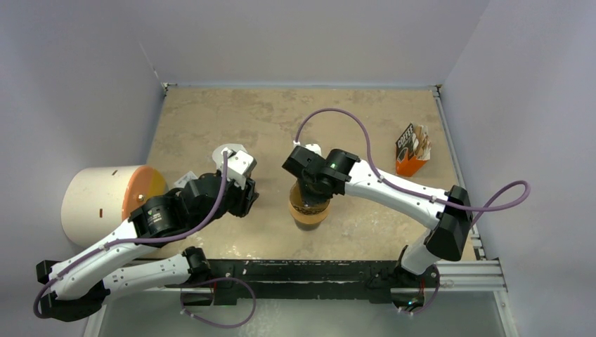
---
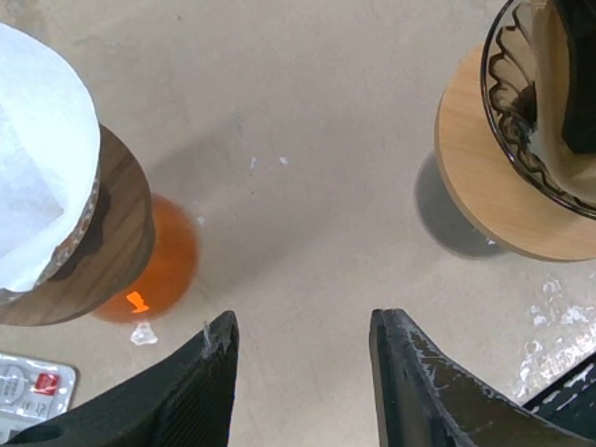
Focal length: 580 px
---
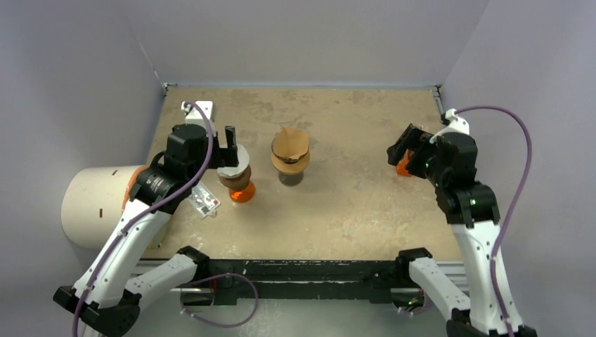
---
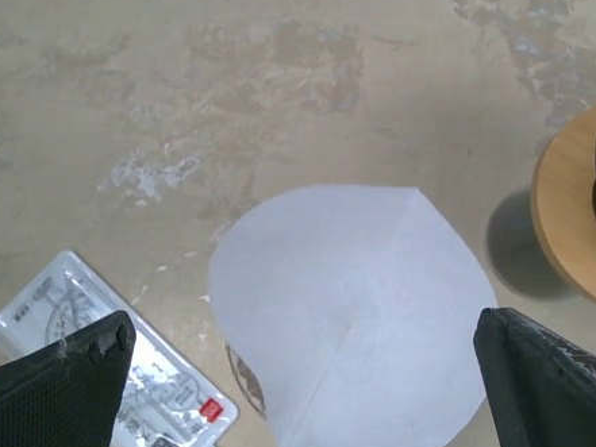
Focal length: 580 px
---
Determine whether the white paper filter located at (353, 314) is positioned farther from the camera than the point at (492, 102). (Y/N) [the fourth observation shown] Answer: N
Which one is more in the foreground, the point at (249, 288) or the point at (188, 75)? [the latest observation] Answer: point at (249, 288)
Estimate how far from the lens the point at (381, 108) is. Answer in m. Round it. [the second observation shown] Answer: 0.42
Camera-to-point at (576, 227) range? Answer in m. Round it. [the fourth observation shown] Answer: 0.29
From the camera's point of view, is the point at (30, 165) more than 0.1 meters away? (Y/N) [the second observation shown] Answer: Y
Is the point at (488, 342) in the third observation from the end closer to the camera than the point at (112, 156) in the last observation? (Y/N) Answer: Y
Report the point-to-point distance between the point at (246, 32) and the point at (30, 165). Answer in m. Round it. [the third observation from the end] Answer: 0.25
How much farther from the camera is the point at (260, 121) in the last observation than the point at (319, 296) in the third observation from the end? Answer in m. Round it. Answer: 0.07
